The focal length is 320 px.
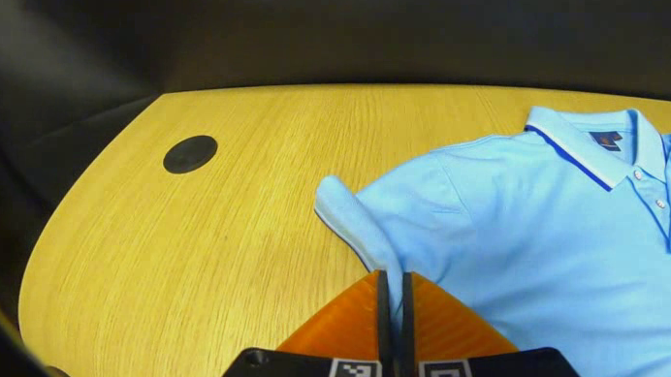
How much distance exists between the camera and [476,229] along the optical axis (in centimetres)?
18.3

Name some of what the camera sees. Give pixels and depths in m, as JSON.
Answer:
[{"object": "wooden desk", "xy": [215, 251], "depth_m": 0.193}]

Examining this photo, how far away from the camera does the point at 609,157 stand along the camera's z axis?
0.19 metres

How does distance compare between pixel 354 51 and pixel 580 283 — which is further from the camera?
pixel 354 51

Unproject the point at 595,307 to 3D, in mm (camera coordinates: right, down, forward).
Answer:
(144, 89, 122)

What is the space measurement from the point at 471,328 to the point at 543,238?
0.12m

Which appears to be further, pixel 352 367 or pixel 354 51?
pixel 354 51

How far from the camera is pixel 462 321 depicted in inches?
3.86

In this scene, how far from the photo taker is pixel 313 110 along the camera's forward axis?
11.79 inches

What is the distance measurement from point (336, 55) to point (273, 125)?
0.11 metres

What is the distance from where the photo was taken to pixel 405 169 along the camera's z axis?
221 millimetres

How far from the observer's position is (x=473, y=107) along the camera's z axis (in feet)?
0.91

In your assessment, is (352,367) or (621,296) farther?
(621,296)

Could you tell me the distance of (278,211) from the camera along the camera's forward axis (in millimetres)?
212

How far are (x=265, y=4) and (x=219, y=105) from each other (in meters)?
0.14

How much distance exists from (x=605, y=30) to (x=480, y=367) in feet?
1.29

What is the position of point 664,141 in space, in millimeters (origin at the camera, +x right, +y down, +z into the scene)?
(339, -42, 182)

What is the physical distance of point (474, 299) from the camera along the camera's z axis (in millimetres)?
153
